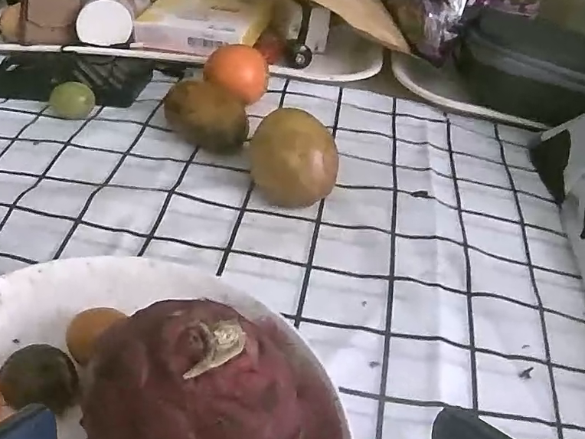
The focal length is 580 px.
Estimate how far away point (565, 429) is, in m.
0.241
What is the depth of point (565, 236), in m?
0.350
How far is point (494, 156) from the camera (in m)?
0.417
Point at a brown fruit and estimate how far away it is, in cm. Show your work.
Position in the image: (293, 154)
Edge pixels: (294, 109), (294, 208)
Size in pixels = 208 − 109 = 99 px
True size ≈ 6.1 cm
Depth = focal length × true size / size in pixels = 580 × 6.1 / 99 = 35.7 cm
